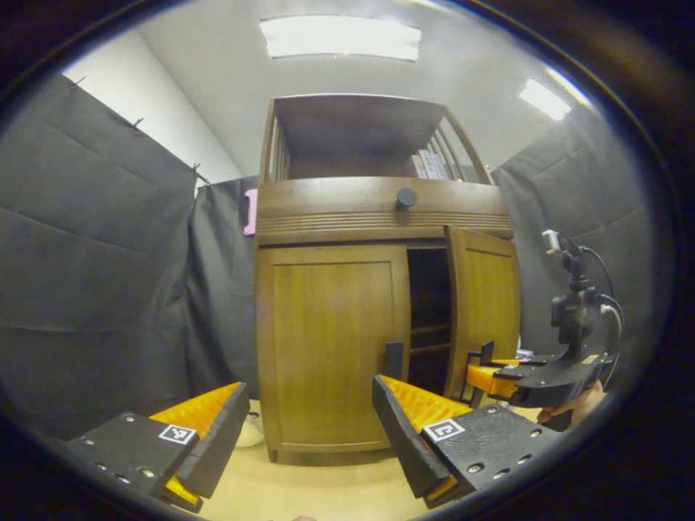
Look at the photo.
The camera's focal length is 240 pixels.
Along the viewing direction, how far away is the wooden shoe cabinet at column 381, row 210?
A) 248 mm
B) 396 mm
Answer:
B
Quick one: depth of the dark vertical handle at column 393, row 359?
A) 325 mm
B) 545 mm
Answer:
A
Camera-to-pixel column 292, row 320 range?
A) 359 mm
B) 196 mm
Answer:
A
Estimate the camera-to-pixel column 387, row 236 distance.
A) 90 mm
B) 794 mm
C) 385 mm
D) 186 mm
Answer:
C
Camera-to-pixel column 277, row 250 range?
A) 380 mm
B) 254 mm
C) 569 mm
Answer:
A
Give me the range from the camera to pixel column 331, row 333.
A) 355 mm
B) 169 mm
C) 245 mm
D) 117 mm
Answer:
A
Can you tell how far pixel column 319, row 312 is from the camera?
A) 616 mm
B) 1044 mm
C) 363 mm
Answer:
C
